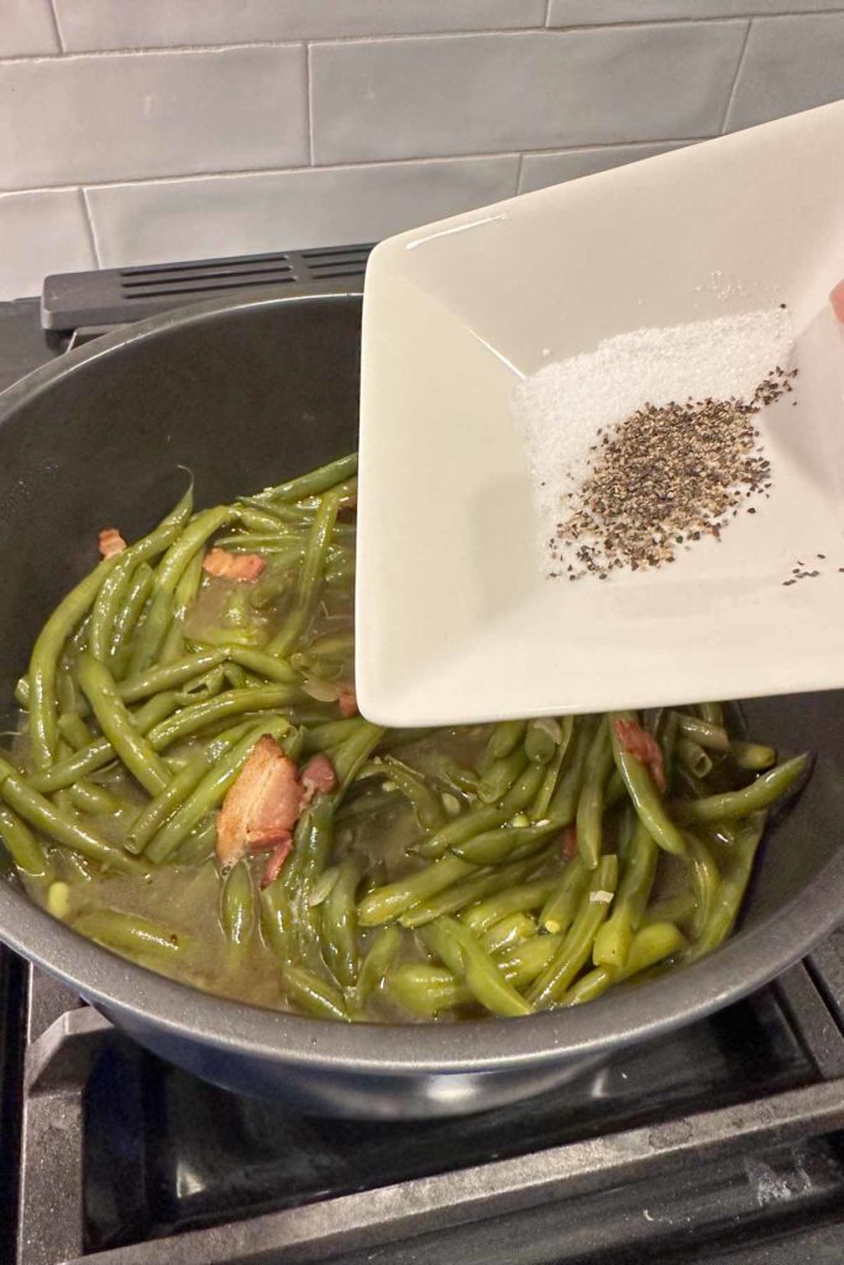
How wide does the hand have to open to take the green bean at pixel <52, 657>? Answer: Approx. 0.9 cm
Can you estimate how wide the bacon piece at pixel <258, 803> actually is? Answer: Approx. 2.4 cm
